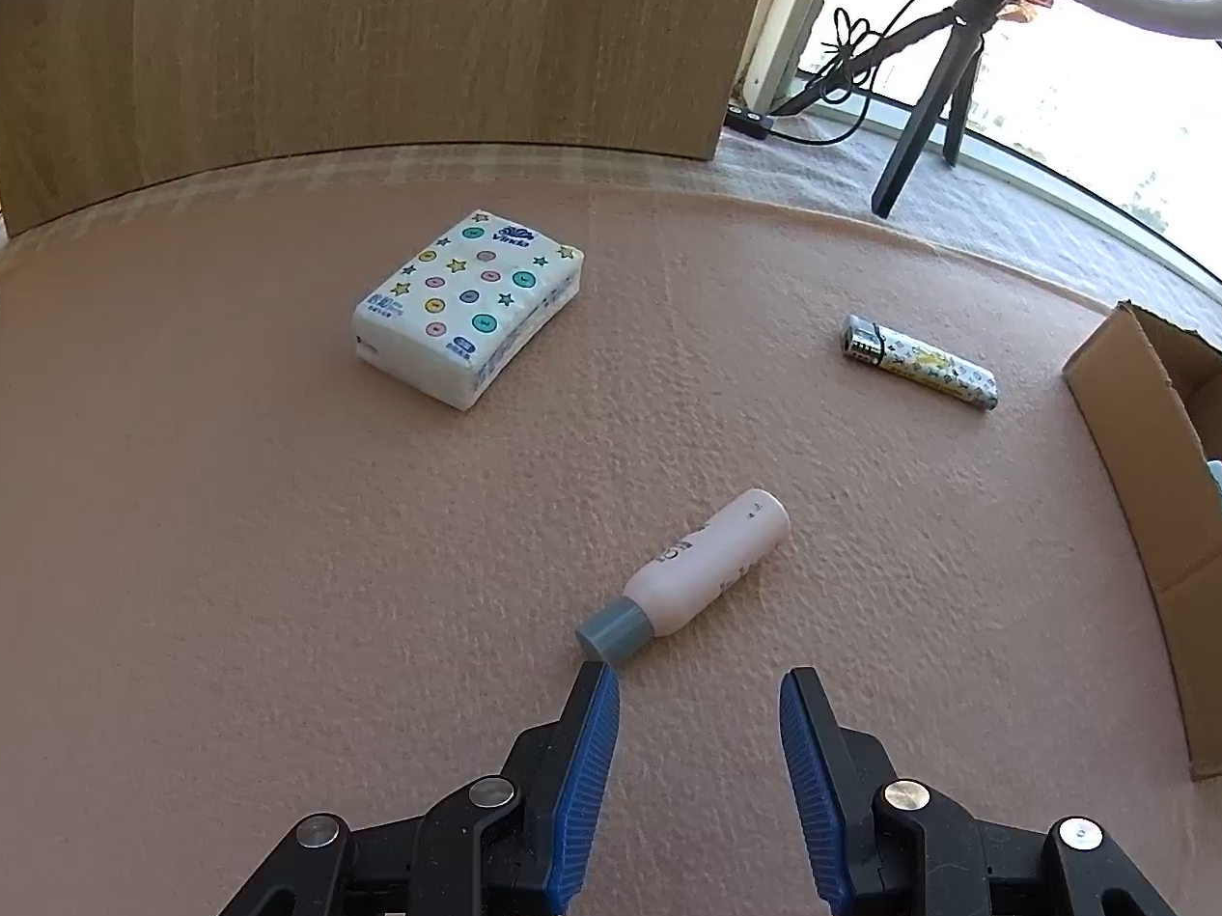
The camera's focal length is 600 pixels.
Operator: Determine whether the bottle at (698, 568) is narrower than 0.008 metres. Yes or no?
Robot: No
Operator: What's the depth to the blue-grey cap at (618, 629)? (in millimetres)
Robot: 154 millimetres
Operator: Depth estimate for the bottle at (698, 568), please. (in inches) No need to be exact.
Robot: 7 inches
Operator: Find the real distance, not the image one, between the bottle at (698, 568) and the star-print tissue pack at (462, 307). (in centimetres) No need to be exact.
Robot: 11 centimetres
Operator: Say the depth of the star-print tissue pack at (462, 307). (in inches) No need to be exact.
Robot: 7 inches
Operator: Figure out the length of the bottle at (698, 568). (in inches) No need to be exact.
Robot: 3 inches
